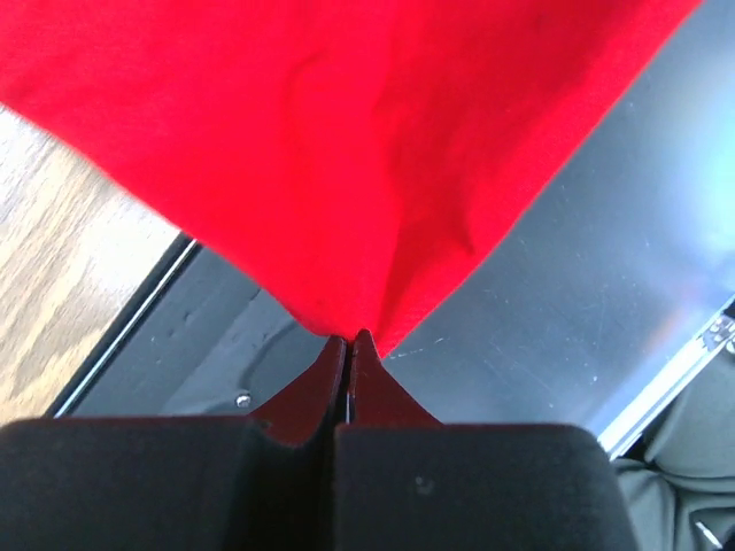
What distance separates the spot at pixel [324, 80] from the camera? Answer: The depth of the spot at pixel [324, 80] is 17.7 cm.
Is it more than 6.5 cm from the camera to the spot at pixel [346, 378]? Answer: Yes.
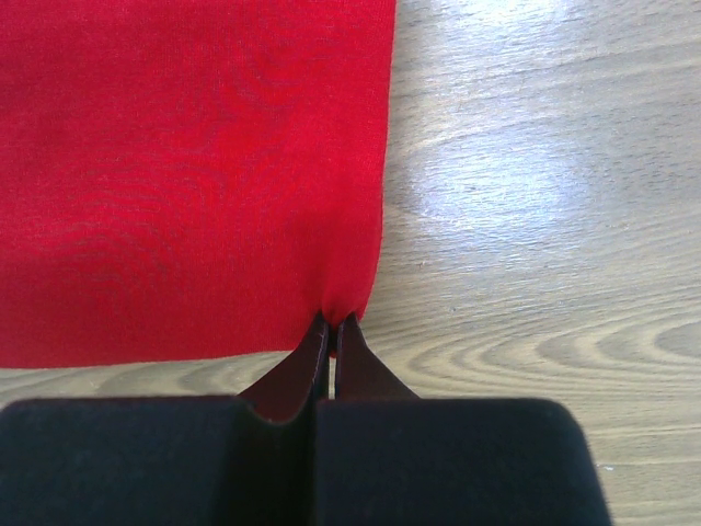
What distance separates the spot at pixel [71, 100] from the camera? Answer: The depth of the spot at pixel [71, 100] is 11.5 cm.
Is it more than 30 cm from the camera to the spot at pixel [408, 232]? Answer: No.
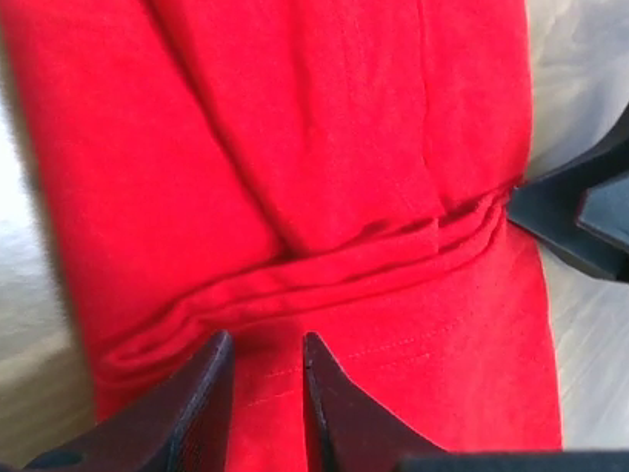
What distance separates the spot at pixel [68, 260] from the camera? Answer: The depth of the spot at pixel [68, 260] is 12.5 cm.
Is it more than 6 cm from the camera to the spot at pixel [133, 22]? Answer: Yes.
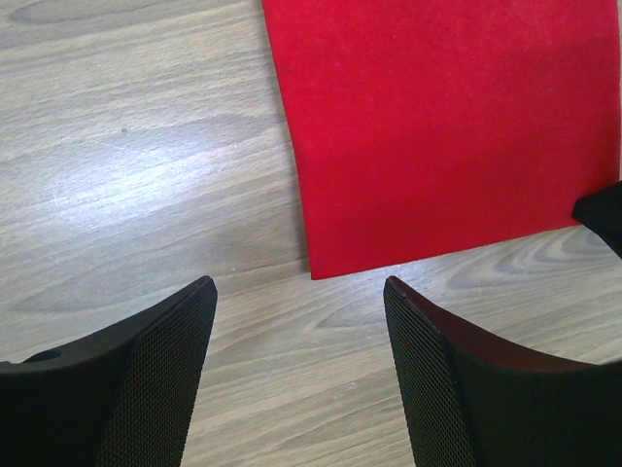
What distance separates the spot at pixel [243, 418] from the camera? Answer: The depth of the spot at pixel [243, 418] is 24.6 cm.
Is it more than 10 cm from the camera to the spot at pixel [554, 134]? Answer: Yes.
